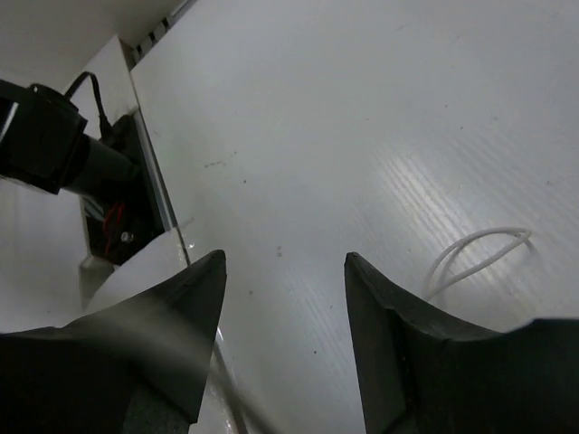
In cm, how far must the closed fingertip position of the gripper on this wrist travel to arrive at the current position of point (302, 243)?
12.6

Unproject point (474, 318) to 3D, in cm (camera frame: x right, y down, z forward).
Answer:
(10.1, 6.0, 20.2)

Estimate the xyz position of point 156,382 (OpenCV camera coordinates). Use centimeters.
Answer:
(-3.1, 3.7, 7.7)

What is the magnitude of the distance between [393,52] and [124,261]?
0.32 meters

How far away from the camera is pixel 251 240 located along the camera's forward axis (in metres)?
0.30

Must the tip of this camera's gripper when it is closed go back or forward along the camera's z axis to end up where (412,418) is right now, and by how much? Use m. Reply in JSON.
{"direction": "back", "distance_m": 0.081}

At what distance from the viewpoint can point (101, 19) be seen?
1.748ft

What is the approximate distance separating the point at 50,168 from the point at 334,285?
0.27 meters

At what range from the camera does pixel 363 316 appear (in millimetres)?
105

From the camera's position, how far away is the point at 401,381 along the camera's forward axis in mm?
67

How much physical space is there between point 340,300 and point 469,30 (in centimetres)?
22.1

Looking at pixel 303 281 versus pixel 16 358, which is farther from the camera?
pixel 303 281

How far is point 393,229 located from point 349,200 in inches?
1.63

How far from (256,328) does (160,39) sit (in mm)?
431

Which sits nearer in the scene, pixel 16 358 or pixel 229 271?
pixel 16 358

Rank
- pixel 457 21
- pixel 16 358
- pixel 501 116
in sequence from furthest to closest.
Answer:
pixel 457 21, pixel 501 116, pixel 16 358

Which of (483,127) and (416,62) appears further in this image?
(416,62)

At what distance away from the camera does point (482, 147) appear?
0.23 metres

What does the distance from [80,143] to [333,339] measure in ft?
0.98

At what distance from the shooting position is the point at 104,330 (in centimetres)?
6.7

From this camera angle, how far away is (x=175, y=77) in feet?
1.45

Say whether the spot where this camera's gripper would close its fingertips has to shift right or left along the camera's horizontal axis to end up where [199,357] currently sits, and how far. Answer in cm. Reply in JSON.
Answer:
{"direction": "left", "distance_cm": 2.5}

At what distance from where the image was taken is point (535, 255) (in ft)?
0.65

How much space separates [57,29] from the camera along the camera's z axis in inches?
20.53

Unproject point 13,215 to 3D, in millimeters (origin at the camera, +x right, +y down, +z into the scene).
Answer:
(-443, 2, 547)

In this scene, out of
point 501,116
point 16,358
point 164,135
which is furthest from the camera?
point 164,135

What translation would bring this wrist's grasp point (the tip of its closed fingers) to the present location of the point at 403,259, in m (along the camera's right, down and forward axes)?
(0.075, 0.010, 0.084)
